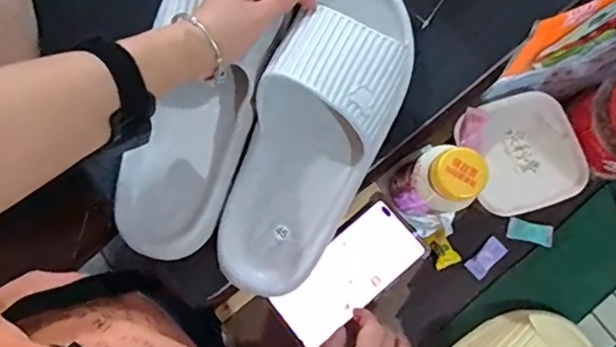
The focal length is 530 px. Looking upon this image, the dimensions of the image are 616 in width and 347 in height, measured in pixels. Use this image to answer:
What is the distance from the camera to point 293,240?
0.455 metres

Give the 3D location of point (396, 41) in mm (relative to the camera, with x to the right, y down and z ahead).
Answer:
(77, -114, 456)

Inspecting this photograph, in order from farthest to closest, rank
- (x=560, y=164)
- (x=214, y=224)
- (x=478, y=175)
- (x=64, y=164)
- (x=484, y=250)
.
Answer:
(x=484, y=250) > (x=560, y=164) > (x=214, y=224) > (x=478, y=175) > (x=64, y=164)

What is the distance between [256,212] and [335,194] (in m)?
0.068

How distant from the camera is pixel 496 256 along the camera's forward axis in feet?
1.850

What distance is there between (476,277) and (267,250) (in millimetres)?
239

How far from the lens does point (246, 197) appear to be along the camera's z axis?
454mm

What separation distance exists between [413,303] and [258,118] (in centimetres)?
26.3

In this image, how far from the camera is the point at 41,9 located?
49.3cm

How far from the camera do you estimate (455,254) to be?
56.3 cm

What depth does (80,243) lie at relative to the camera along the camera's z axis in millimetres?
499

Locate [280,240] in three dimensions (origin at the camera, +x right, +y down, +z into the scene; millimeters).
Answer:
(-23, 56, 455)

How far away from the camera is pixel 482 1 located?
494mm

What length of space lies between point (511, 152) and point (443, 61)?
115mm

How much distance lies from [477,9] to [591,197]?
23.9 centimetres

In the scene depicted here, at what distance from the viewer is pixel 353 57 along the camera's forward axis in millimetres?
433

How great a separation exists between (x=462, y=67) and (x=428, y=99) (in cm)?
4.4

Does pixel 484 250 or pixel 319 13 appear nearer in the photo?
pixel 319 13

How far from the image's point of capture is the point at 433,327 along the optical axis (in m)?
0.558

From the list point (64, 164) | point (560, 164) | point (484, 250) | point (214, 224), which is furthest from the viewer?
point (484, 250)

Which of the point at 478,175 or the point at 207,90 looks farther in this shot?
the point at 207,90

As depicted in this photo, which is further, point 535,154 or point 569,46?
point 535,154

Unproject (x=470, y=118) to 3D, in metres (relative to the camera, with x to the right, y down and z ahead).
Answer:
(0.159, -0.054, 0.521)
